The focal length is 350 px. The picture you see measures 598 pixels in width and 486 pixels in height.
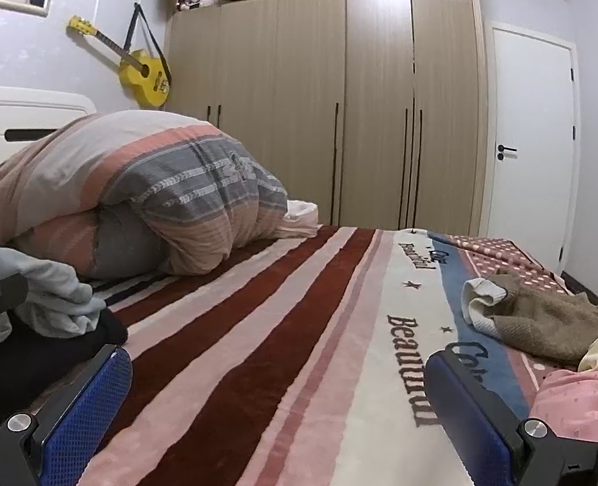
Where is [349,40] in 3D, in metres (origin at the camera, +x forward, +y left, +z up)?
(1.871, -0.324, 1.231)

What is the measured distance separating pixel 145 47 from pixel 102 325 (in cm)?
225.0

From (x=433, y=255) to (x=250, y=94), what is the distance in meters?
1.633

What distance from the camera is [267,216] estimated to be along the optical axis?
38.75 inches

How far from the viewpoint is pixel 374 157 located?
2.004 m

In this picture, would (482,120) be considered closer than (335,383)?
No

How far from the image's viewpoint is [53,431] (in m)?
0.059

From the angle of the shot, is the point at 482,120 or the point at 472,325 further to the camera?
the point at 482,120

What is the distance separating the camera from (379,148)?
198.4 centimetres

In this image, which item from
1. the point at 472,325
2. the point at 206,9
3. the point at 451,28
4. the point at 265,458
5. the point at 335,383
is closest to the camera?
the point at 265,458

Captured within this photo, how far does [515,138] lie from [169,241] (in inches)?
101.87

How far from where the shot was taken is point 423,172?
195.9cm

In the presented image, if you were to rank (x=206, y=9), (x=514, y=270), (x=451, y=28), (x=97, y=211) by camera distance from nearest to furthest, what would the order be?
(x=97, y=211), (x=514, y=270), (x=451, y=28), (x=206, y=9)

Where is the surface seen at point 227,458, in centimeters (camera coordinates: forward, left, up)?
(26.2, 6.0, -18.9)

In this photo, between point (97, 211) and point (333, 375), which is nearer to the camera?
point (333, 375)

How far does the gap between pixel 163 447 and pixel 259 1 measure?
2.452 m

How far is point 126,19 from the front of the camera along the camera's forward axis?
5.583 feet

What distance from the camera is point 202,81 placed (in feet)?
7.032

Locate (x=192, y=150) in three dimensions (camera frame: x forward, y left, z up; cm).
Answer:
(67.2, 21.3, 18.9)

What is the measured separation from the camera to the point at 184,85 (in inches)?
85.69

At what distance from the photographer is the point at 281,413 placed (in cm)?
33.3

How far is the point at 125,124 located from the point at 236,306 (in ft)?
1.392

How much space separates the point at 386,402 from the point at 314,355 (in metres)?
0.130
